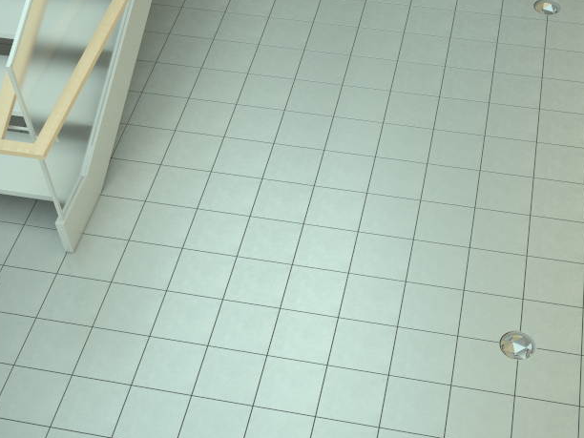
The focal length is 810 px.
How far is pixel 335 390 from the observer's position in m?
4.07

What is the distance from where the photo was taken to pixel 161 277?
4634mm

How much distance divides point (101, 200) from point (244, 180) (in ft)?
2.85

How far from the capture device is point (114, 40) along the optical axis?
17.1ft

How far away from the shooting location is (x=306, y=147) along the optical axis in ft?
17.7

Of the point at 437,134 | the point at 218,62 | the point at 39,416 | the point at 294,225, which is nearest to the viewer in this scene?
the point at 39,416

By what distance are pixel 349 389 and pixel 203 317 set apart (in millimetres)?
912

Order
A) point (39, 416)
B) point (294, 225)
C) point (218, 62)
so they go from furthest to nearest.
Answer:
1. point (218, 62)
2. point (294, 225)
3. point (39, 416)

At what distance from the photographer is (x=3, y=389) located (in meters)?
4.10

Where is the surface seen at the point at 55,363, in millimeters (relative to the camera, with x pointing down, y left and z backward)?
(740, 1243, -4220)

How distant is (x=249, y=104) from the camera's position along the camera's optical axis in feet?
18.7

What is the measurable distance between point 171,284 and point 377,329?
46.4 inches

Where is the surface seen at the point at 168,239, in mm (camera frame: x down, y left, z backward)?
(122, 717, -4841)

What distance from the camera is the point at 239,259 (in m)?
4.72

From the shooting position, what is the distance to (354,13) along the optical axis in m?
6.38

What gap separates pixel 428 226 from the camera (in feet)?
16.0

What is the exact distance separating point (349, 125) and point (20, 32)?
2185 millimetres

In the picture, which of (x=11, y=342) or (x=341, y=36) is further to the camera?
(x=341, y=36)

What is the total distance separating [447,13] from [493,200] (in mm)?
1868

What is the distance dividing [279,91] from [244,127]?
417mm

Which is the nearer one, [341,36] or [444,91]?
[444,91]

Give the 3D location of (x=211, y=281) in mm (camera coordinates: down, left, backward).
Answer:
(349, 451, -4602)

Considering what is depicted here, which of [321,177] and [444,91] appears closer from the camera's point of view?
[321,177]
